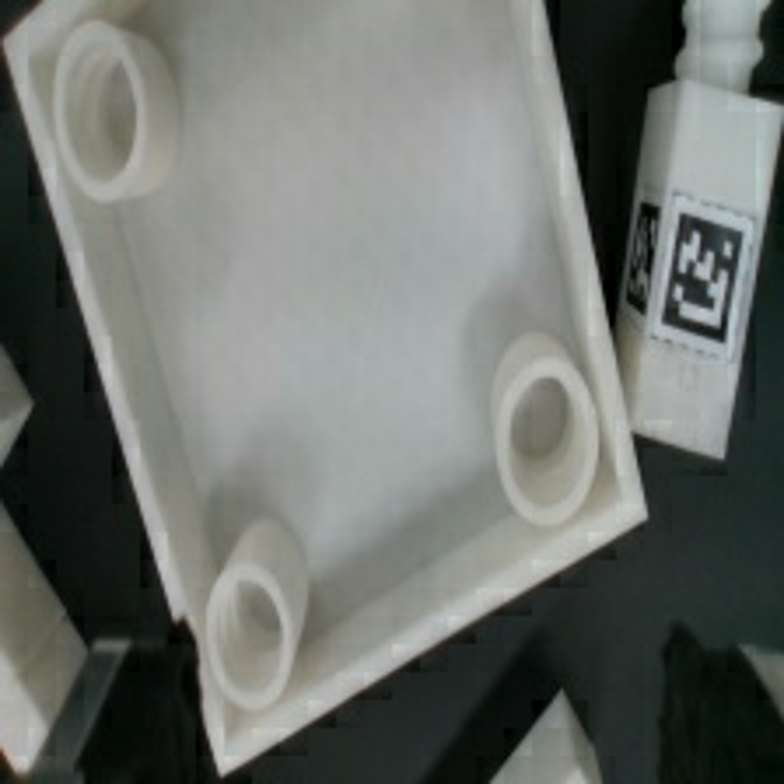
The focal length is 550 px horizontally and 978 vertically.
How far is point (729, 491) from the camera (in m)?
0.210
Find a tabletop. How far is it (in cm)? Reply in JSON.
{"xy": [334, 334], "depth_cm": 21.4}
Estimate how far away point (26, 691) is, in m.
0.220
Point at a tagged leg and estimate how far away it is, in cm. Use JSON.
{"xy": [701, 253], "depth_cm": 17.1}
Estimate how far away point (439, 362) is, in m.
0.212
